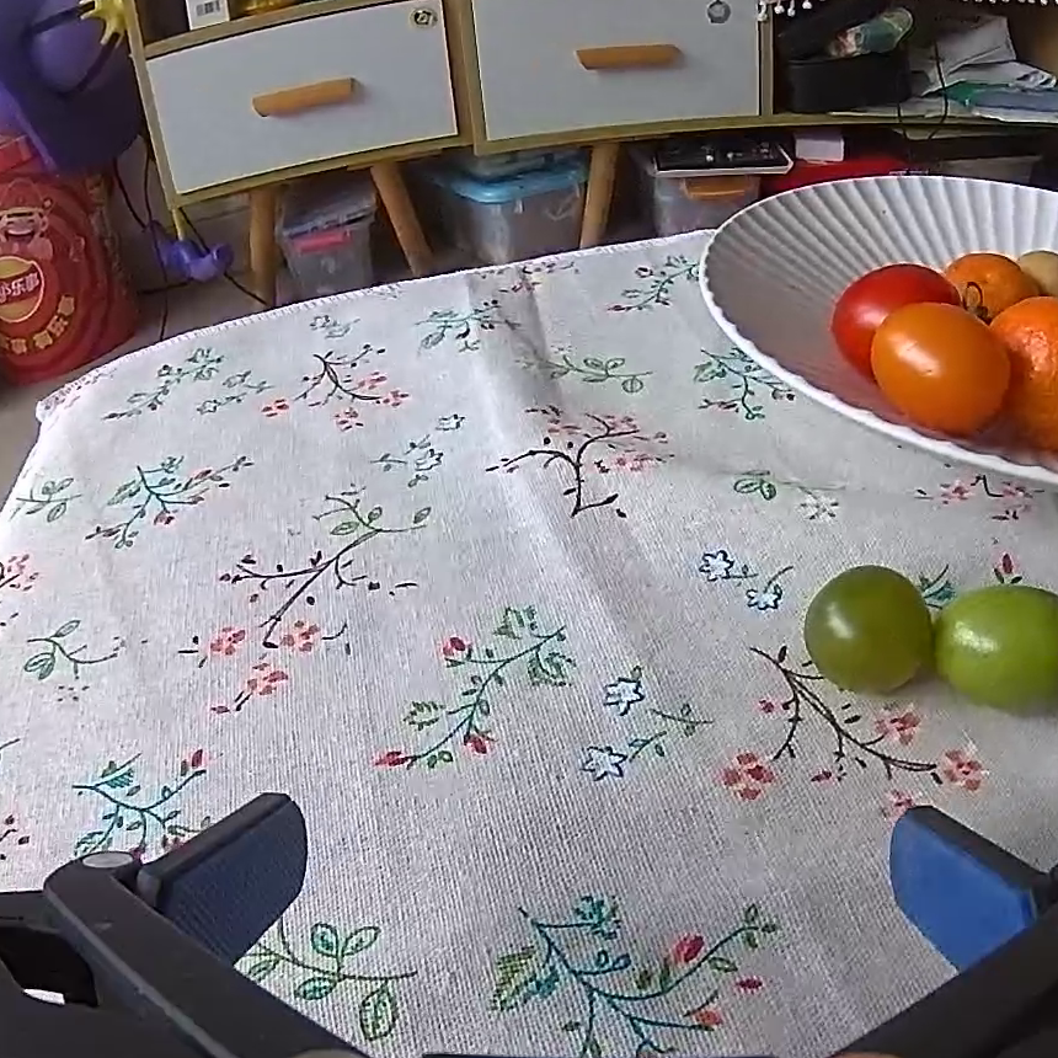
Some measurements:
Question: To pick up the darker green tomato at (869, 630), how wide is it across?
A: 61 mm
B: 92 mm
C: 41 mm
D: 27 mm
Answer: D

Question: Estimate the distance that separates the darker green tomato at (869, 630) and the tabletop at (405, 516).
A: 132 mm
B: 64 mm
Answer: A

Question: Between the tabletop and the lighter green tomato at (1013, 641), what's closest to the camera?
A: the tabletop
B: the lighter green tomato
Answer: B

